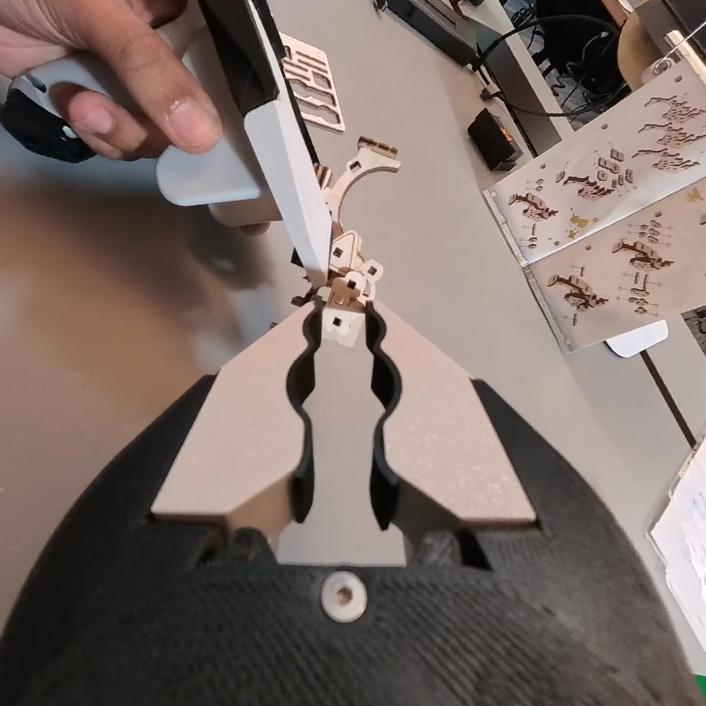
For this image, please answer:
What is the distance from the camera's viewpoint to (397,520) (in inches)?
3.04

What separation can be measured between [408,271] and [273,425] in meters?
0.22

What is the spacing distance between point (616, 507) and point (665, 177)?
0.26 metres

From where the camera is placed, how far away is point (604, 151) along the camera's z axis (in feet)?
1.03

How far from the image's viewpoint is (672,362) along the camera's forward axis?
45.1cm

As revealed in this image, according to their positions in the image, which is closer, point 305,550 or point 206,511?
point 206,511

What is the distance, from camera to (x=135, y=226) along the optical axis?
0.610ft

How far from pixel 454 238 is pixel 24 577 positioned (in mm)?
325

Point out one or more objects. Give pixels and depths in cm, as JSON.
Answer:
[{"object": "cut-out sheets", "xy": [315, 91], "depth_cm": 29.3}]

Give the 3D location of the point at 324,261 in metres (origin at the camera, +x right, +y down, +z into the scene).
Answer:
(-0.011, -0.036, 0.145)

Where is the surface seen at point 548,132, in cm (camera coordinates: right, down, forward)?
(27.0, -30.7, 51.2)

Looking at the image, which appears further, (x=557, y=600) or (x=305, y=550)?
(x=305, y=550)

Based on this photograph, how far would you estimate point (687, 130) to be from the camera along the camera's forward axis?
11.13 inches

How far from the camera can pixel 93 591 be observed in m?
0.06

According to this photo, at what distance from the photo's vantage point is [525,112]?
1.513ft

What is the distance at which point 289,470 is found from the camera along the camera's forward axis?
72mm

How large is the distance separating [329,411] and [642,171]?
317 millimetres
